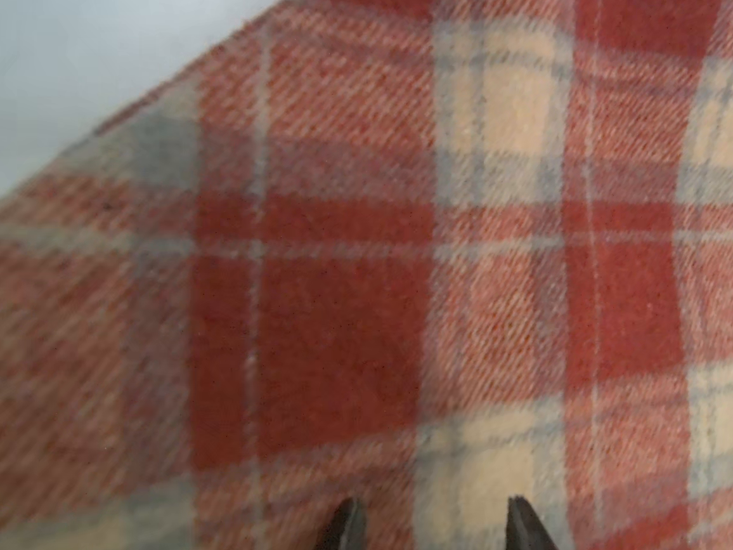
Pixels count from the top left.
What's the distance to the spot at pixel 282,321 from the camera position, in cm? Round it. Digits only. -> 9
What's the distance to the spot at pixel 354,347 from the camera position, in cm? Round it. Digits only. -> 9
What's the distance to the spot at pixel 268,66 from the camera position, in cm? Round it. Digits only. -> 9
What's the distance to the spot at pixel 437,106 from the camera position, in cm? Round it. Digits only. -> 10
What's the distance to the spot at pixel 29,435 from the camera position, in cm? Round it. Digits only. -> 7
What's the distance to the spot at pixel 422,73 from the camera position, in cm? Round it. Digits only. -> 10
